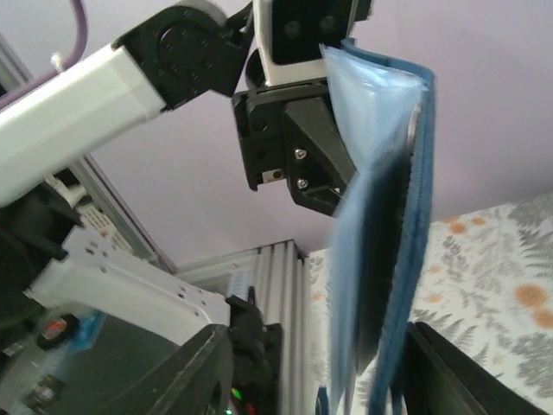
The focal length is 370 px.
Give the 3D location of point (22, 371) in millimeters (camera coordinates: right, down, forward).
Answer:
(-489, 317, 762)

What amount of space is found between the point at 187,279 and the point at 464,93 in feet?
2.094

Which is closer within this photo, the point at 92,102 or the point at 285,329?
the point at 92,102

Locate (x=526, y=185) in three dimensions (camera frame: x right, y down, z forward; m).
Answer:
(0.474, -0.042, 0.655)

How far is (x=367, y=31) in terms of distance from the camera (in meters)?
0.535

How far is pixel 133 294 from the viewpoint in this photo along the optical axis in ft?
1.295

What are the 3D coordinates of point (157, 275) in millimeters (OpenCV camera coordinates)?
(-128, 74, 419)

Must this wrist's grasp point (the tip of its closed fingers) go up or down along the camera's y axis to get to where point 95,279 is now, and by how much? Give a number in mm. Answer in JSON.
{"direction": "down", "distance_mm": 35}

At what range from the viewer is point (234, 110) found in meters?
0.213

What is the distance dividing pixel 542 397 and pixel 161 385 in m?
0.495

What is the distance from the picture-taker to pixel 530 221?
58.7 cm

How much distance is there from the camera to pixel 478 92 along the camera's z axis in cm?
56.9

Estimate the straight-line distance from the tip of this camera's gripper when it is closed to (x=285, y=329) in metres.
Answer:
0.541

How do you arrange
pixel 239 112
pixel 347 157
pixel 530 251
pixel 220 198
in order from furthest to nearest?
pixel 220 198
pixel 530 251
pixel 239 112
pixel 347 157

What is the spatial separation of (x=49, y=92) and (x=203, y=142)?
0.385 metres

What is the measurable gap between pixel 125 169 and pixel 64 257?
0.376 m

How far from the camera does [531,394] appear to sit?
395 millimetres

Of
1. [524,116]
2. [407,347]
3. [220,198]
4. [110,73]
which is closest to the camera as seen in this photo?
[407,347]

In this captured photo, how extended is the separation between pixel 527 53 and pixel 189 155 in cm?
57.4

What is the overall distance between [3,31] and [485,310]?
811 mm

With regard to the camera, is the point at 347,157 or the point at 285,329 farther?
the point at 285,329

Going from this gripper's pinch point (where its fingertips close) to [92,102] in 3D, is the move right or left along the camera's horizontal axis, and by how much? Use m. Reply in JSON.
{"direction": "left", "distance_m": 0.144}

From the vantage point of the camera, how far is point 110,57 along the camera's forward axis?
26.4 centimetres

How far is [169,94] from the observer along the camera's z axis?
0.906 ft

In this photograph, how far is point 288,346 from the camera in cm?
58.1

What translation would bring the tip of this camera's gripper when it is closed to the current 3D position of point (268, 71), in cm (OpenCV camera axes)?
(-1.5, -10.7, 10.5)

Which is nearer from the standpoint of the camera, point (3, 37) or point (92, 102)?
point (92, 102)
